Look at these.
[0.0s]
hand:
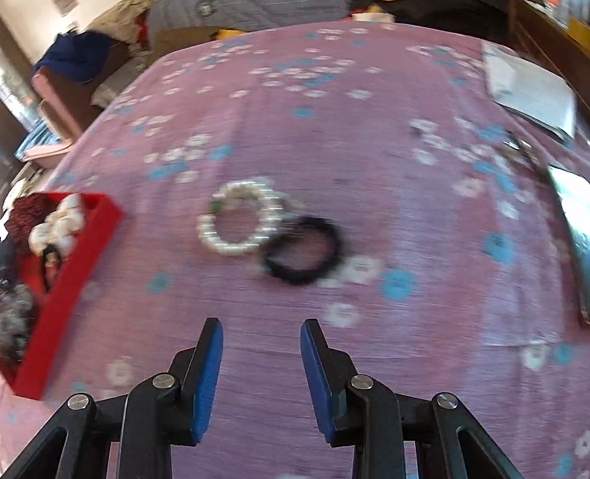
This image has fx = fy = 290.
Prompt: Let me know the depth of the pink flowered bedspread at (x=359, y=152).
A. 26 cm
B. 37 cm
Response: A

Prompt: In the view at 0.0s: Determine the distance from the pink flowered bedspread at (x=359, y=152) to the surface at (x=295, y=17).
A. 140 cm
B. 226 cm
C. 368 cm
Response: A

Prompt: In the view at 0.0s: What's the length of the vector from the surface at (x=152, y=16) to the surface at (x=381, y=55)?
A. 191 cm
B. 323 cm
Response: A

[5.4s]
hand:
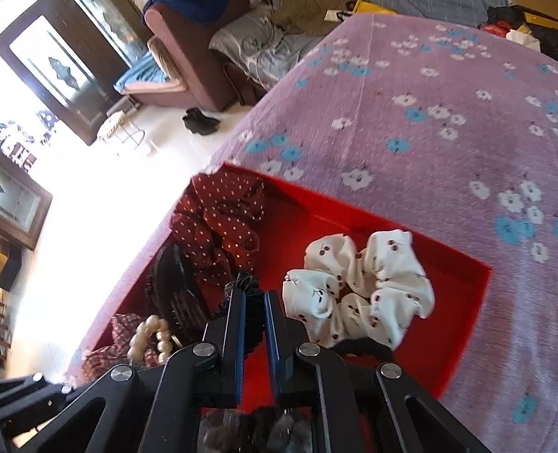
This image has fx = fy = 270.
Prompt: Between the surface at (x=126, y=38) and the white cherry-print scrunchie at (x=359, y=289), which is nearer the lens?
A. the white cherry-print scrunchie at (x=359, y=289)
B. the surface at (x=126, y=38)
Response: A

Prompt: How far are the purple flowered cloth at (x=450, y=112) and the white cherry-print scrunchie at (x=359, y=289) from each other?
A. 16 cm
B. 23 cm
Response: B

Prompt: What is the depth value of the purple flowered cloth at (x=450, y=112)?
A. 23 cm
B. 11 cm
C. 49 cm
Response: A

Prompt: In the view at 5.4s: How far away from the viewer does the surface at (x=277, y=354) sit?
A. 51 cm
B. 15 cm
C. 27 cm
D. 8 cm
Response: D

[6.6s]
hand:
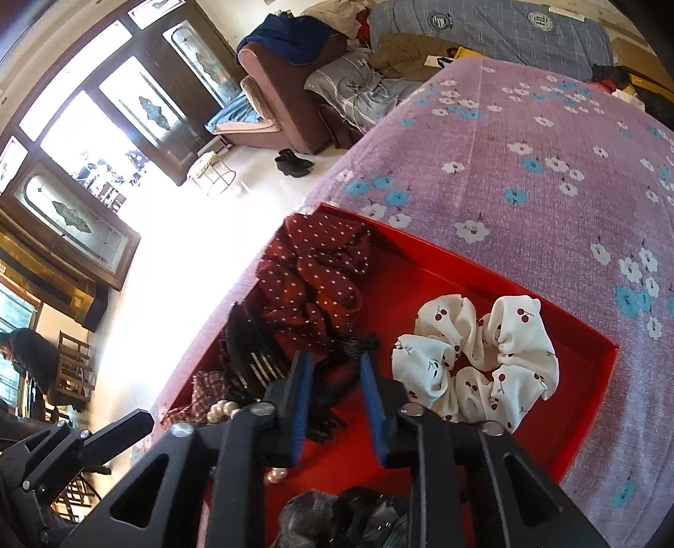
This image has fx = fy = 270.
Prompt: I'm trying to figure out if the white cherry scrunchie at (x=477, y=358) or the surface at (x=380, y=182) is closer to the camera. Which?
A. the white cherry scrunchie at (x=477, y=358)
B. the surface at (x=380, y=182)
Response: A

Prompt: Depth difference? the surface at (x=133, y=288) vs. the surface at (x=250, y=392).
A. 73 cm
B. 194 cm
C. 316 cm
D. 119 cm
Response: B

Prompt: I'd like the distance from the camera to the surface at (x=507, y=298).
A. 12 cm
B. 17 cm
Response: A

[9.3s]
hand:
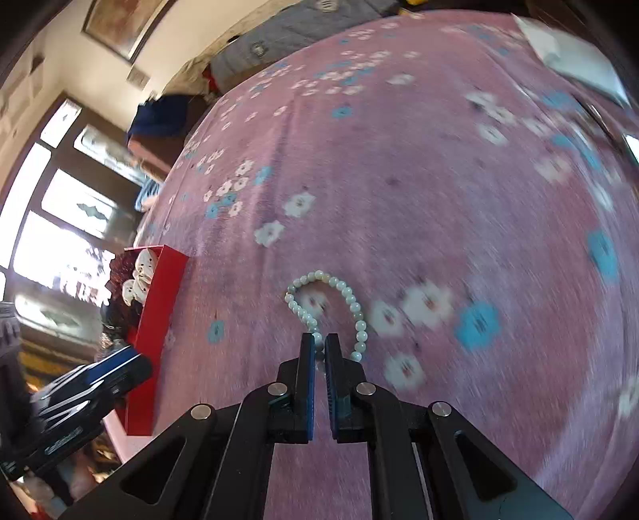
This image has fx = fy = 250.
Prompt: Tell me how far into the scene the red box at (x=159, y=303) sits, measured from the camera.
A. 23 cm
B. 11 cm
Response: A

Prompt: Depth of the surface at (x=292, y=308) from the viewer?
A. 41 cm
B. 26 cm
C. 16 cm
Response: C

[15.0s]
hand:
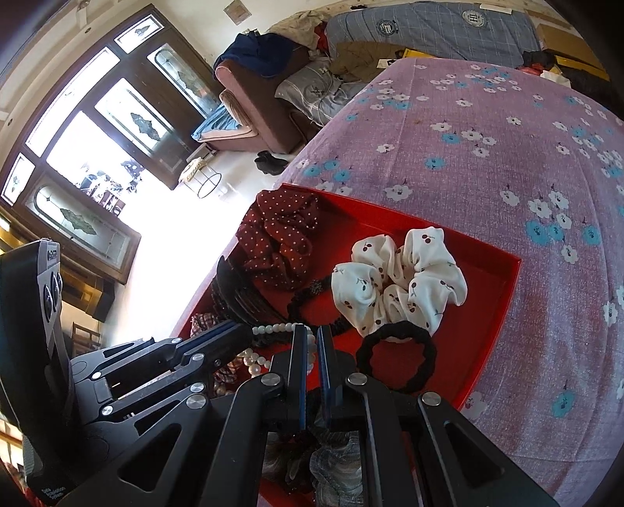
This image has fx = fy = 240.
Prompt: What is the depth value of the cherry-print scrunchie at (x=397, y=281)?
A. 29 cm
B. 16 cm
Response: B

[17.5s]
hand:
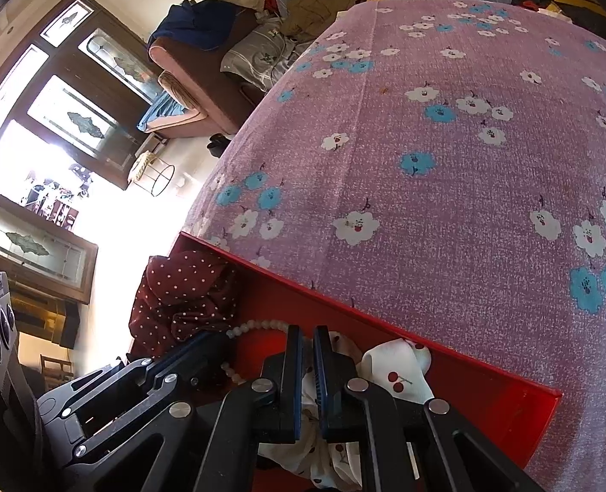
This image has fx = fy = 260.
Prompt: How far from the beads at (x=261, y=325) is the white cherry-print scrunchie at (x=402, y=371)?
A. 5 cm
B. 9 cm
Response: B

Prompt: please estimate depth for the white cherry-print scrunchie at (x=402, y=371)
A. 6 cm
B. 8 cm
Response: B

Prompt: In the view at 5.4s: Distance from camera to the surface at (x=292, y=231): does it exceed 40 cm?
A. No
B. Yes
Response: A

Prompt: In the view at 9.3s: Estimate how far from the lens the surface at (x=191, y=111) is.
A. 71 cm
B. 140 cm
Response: B

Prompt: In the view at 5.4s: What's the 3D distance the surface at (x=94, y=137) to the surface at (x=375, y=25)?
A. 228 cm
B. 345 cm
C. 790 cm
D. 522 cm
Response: B

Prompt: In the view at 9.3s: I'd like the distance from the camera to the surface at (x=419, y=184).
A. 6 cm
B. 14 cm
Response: B

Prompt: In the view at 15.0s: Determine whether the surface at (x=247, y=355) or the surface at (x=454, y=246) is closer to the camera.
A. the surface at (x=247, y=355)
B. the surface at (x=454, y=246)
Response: B

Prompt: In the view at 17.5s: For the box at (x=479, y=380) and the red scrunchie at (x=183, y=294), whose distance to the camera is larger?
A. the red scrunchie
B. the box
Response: A

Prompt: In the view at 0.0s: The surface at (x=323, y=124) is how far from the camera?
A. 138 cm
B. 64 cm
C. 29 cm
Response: C

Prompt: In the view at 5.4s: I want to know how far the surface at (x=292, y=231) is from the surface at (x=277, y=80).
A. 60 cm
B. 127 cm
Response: B

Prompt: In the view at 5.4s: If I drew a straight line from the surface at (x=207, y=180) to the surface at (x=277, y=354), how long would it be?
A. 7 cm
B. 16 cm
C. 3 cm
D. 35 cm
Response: B

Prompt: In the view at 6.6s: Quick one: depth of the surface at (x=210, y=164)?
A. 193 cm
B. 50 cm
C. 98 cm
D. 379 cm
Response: A

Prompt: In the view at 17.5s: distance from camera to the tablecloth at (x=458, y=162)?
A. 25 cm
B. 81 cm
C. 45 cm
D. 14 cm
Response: D

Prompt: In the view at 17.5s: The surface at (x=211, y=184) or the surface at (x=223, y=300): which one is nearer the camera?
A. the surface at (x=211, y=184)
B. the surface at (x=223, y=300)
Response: B

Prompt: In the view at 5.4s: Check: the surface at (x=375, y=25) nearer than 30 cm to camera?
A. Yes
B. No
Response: B

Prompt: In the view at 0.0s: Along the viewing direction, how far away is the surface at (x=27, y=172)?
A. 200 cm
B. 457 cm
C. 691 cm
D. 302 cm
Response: A

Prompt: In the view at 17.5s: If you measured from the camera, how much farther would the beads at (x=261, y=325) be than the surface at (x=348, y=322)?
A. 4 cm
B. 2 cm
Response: B

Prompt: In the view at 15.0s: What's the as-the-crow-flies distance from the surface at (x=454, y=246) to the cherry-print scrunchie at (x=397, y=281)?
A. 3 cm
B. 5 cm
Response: B

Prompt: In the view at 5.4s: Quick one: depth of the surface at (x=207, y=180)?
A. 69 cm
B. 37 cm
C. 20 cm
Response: C

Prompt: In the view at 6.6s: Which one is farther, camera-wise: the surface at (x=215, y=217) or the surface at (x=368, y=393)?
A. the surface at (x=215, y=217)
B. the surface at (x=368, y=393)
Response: A

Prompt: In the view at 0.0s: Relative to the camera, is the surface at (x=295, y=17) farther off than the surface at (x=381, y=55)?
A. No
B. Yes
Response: B

